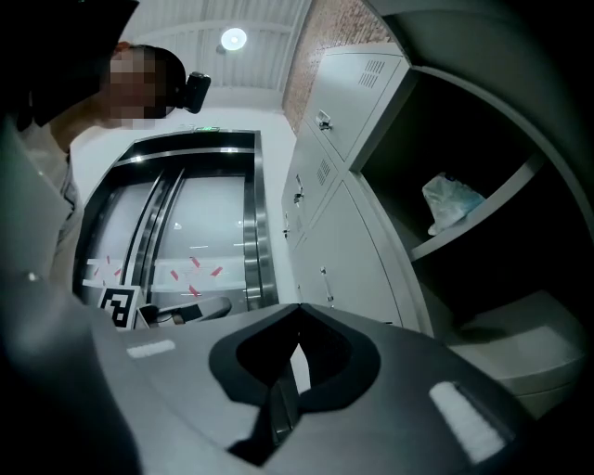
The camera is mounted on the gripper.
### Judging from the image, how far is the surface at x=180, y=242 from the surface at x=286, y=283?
Estimated: 87.2 cm.

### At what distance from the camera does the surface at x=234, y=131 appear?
Approximately 141.2 cm.

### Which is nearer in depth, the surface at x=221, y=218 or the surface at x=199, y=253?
The surface at x=199, y=253 is nearer.

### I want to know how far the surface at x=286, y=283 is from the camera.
I'd estimate 75.4 cm.

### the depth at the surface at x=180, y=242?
The depth is 88.6 cm.

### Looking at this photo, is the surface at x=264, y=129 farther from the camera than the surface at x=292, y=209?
Yes.

